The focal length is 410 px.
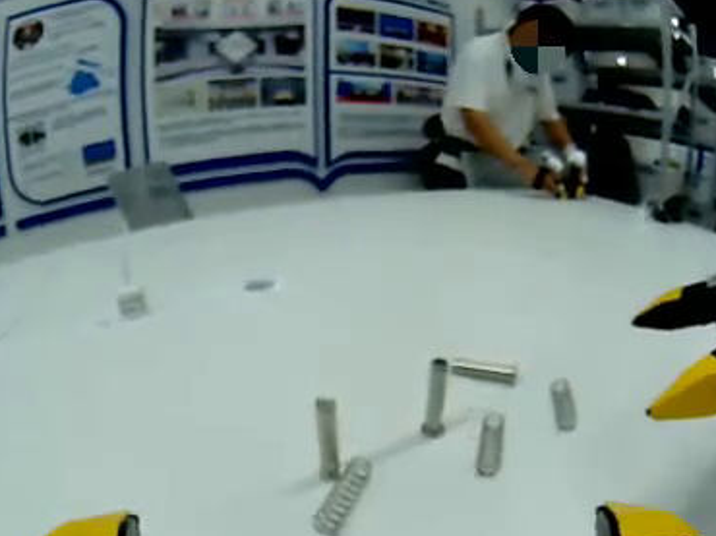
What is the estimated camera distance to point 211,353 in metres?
0.381

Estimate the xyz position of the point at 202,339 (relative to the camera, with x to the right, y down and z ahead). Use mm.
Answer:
(-165, 73, 407)

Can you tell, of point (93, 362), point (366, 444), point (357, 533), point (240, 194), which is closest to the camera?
point (357, 533)

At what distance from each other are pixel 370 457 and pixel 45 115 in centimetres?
223.6

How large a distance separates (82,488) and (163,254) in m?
0.580

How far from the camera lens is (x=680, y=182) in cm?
176.6

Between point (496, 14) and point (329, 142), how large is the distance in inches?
69.82

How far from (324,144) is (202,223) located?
5.038ft

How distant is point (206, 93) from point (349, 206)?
1360 millimetres

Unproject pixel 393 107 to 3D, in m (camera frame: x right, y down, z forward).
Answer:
(0.225, -1.040, 2.496)

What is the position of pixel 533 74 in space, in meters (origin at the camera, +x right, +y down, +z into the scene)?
(0.696, -0.807, 1.429)

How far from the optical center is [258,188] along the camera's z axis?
226.5 cm

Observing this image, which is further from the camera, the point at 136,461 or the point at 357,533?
the point at 136,461

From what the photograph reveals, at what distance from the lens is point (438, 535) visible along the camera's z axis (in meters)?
0.188

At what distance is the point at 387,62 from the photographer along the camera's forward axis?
237.3cm

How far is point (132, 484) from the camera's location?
21.4 centimetres

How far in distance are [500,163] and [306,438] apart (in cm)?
145.9

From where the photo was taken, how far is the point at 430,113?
2.636m

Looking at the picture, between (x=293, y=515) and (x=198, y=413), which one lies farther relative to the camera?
(x=198, y=413)

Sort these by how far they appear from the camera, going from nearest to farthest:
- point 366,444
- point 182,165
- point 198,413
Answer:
point 366,444
point 198,413
point 182,165

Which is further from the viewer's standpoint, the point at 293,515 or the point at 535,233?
the point at 535,233

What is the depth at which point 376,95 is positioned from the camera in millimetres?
2412

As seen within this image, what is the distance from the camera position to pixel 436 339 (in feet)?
1.323
